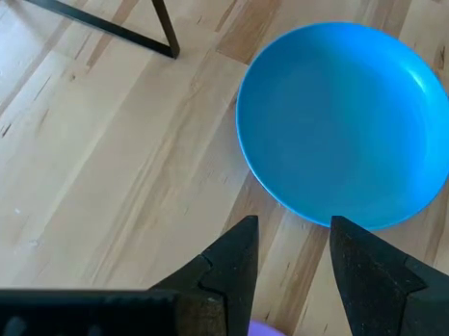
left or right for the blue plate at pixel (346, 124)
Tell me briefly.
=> Right, no doubt.
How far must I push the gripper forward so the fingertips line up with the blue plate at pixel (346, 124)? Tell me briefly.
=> Approximately 20 cm.
